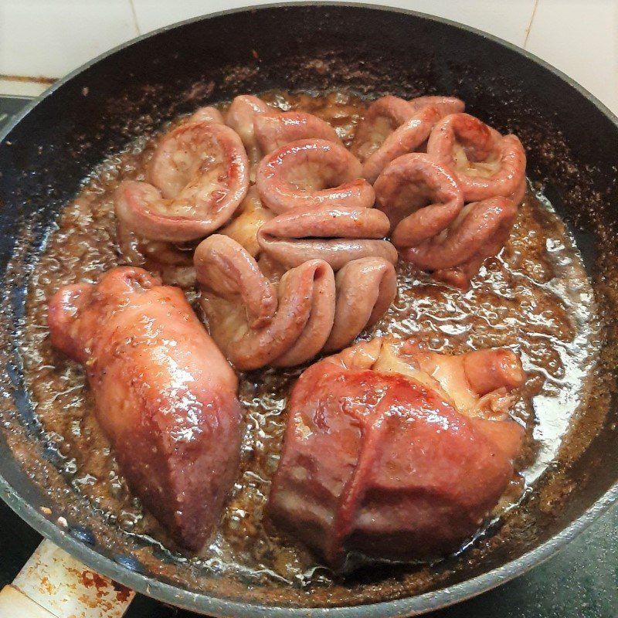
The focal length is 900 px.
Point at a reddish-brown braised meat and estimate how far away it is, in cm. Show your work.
Location: (155, 394)
Opposite edges: (104, 276), (211, 531)
Size in pixels = sqrt((211 - 104)**2 + (531 - 276)**2) = 277 px
Actual size ~ 11.0 cm
Depth = focal length * actual size / size in pixels = 900 * 11.0 / 277 = 35.7 cm
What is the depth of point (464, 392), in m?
0.365
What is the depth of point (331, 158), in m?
0.410
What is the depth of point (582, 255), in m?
0.440
